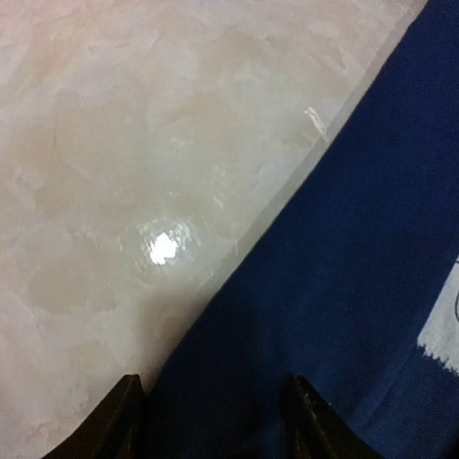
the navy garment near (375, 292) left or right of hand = right
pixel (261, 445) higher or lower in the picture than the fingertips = lower
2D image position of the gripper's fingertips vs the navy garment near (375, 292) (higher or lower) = lower
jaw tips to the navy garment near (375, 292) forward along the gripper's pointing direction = 0.027 meters
